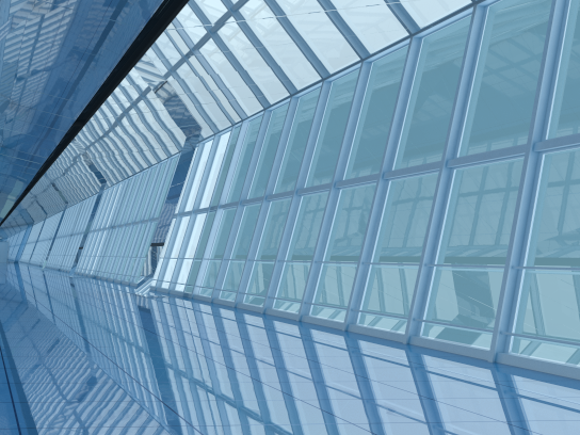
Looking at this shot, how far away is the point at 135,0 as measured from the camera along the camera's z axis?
944 cm

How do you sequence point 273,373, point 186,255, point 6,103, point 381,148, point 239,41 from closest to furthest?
point 273,373
point 239,41
point 6,103
point 186,255
point 381,148

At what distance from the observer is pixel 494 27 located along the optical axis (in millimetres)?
41962

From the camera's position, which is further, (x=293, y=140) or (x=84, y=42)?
(x=293, y=140)

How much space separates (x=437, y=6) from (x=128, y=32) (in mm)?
4395

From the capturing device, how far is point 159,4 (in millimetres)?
9448

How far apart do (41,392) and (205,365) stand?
2.36m

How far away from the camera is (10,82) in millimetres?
15477

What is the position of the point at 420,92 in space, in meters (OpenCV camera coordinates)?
(5.49, -5.21, 38.55)

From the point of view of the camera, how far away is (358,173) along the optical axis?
3555cm

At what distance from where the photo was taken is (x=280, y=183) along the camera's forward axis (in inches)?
1443

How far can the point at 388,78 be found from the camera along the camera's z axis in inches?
1516

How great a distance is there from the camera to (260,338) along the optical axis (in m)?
12.2

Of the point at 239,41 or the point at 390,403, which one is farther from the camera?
the point at 239,41

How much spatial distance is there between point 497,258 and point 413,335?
26805mm

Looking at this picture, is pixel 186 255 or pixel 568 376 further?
pixel 186 255

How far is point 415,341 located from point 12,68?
7.41 meters

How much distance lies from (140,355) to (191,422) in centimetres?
385

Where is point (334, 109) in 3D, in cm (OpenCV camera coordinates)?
(185, -439, 3764)

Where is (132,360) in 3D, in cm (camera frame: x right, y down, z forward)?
(-152, 133, 916)

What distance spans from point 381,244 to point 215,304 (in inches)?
583

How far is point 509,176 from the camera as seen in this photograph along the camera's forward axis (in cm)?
3944

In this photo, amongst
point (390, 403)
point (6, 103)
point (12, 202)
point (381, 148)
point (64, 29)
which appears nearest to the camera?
point (390, 403)
